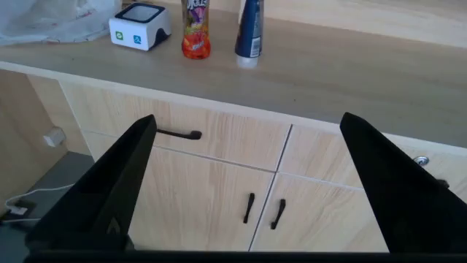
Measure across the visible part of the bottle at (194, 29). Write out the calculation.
Real size ≈ 4.9 cm
Edges: (184, 29), (208, 29)
Size in the image = 208 - 184 = 24 px
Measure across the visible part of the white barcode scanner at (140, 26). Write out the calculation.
Real size ≈ 13.1 cm
Edges: (109, 26), (169, 26)
Size in the image = 169 - 109 = 60 px
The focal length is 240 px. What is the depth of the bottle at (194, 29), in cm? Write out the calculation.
Depth = focal length * real size / size in the image = 240 * 4.9 / 24 = 49.0 cm
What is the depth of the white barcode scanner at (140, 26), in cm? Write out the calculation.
Depth = focal length * real size / size in the image = 240 * 13.1 / 60 = 52.4 cm
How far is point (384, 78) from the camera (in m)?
0.539
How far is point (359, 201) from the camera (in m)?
0.549
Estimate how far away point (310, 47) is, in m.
0.618
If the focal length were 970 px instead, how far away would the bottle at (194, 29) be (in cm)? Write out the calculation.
Depth = focal length * real size / size in the image = 970 * 4.9 / 24 = 198.0 cm
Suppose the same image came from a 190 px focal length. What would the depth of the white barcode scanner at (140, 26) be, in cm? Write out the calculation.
Depth = focal length * real size / size in the image = 190 * 13.1 / 60 = 41.5 cm
